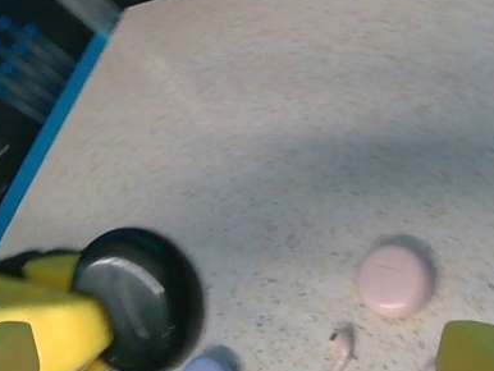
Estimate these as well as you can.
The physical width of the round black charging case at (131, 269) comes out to one inch.
